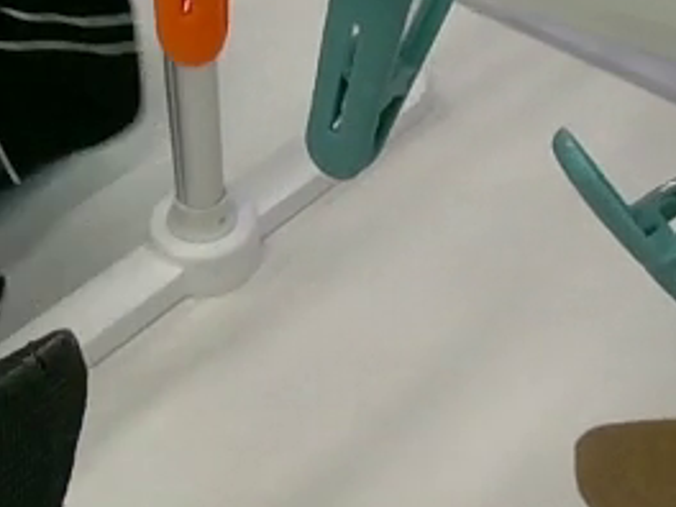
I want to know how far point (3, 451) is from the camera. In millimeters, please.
123 millimeters.
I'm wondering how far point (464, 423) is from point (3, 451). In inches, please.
14 inches.
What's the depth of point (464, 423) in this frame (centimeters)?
46 centimeters.
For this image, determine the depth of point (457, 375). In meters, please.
0.48 meters.
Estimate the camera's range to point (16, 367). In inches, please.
5 inches.
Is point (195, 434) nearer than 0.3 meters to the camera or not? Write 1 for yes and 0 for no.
0
